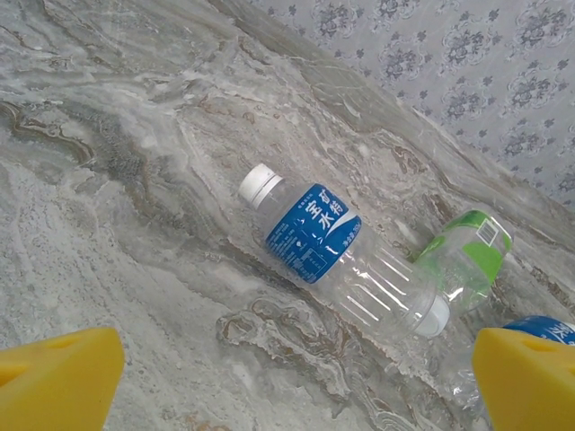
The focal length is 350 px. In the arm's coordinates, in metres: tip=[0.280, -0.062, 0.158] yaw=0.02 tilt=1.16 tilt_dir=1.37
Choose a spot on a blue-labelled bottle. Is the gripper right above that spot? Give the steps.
Blue-labelled bottle: pixel (314, 233)
Where the gripper would land: (183, 419)
Gap right in the image ≈ 0.056 m
Gap up in the image ≈ 0.107 m
Image right, in the arm's axes = (cos(yaw), sin(yaw)) = (cos(0.02), sin(0.02)) = (1.000, 0.020)
Image up, in the arm's axes = (-sin(yaw), cos(yaw)) = (-0.020, 1.000)
Move = gap right × image right + gap up × image up = 0.056 × (1.000, 0.020) + 0.107 × (-0.020, 1.000) = (0.054, 0.108) m
Goal = tip + move = (0.280, -0.062) + (0.054, 0.108) = (0.334, 0.046) m
Distance to move = √(0.054² + 0.108²) = 0.121 m
Lined up (within 0.02 m)? 0.121 ≥ 0.02, so no
